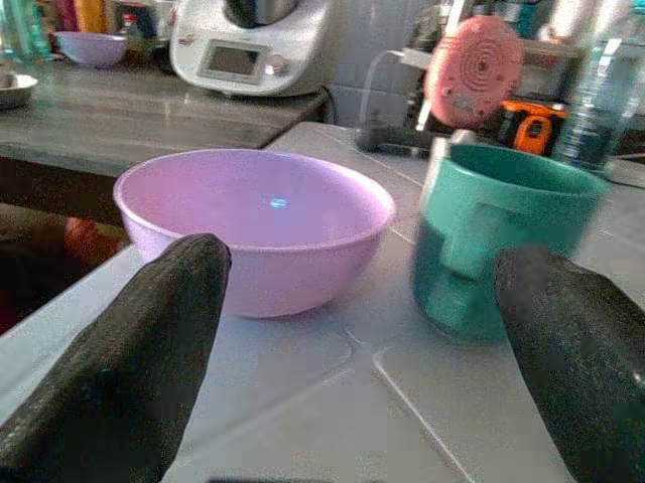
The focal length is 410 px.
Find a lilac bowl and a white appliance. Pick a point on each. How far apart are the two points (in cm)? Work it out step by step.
Lilac bowl: at (300, 220), depth ≈ 26.8 cm
White appliance: at (285, 57), depth ≈ 74.2 cm
Offset across the image ≈ 32.0 cm
Depth offset = 74.2 − 26.8 = 47.4 cm
Distance = √(offset across the image² + depth offset²) = √(32.0² + 47.4²) = 57.2 cm
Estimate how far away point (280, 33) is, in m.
0.760
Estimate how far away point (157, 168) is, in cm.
22.9
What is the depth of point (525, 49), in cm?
61.2
